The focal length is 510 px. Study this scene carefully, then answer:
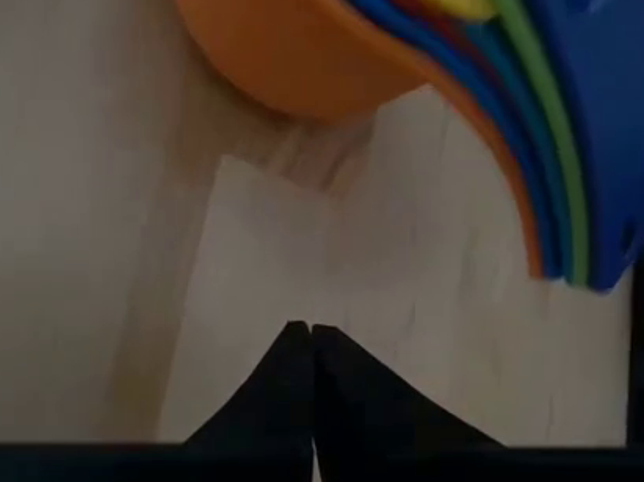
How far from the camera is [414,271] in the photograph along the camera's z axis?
0.17m

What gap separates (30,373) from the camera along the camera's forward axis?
0.10 metres

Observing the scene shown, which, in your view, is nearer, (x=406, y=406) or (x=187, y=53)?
(x=406, y=406)

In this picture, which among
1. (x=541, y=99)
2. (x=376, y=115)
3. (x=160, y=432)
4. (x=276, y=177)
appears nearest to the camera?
(x=541, y=99)

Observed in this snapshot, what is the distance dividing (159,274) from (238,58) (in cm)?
5.6

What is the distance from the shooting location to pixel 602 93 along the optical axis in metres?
0.09

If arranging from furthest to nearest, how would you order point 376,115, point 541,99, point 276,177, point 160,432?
point 376,115 > point 276,177 > point 160,432 > point 541,99

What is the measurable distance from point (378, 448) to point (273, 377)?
0.070ft

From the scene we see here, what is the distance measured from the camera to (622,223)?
101 millimetres

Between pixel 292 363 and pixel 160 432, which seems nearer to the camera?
pixel 292 363

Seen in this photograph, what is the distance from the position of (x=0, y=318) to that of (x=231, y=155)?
0.07 meters

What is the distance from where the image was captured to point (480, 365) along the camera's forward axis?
17.8 cm

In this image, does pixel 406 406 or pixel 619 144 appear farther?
pixel 619 144

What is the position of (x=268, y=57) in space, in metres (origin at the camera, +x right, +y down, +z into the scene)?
(-0.012, -0.042, 0.116)

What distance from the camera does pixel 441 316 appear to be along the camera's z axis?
0.559 ft

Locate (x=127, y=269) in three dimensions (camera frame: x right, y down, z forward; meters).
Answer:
(-0.046, 0.007, 0.116)

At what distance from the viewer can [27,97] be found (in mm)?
108

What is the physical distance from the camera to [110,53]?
0.395 feet

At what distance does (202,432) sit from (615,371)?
0.706ft

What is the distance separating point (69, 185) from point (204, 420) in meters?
0.07

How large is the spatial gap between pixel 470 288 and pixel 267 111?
0.303 feet

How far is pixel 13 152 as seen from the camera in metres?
0.10

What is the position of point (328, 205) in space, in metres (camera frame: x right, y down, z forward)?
(0.001, -0.010, 0.151)
